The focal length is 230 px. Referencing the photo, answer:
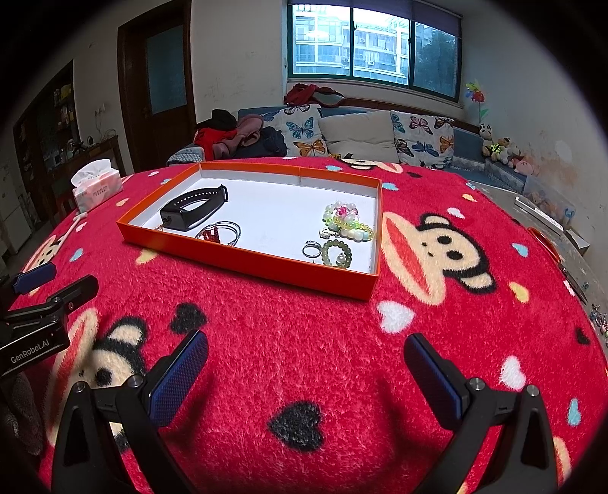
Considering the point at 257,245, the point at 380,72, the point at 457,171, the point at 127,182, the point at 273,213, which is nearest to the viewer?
the point at 257,245

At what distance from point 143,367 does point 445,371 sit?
182 millimetres

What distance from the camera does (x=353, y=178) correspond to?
0.998ft

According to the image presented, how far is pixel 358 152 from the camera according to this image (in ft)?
5.03

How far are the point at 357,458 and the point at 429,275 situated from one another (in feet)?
0.57

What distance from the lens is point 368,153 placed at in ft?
5.05

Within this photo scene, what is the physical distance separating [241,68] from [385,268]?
6.916 ft

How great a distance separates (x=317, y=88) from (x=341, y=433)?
83.94 inches

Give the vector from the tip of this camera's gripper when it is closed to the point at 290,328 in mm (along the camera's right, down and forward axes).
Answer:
(-11, 11, 36)

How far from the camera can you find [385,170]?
0.41m

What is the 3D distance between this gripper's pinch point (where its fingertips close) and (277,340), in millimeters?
38

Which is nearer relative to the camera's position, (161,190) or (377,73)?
(161,190)

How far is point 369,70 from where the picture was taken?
1899mm

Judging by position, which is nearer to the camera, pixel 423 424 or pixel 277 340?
pixel 423 424

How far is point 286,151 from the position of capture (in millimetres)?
1446

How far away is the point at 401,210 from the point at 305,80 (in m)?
2.44

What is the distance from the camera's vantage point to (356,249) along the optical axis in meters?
0.23

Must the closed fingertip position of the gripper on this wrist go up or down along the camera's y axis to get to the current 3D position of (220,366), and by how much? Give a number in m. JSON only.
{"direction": "down", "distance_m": 0.033}

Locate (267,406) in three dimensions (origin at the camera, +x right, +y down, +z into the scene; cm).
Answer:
(-2.2, 8.6, 11.9)

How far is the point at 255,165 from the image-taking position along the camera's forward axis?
0.34 meters

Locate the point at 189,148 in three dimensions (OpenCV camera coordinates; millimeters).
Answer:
(-701, -697, 1181)

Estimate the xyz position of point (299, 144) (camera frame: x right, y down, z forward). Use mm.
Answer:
(-35, -838, 1507)

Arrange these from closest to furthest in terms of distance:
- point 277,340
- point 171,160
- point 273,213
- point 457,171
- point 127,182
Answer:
point 277,340, point 273,213, point 127,182, point 171,160, point 457,171

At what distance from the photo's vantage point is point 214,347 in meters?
0.15

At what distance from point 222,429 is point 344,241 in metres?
0.20

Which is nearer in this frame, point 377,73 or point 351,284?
point 351,284

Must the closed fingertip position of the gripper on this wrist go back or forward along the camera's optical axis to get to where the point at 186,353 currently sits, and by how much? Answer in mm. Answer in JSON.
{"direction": "back", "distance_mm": 48}
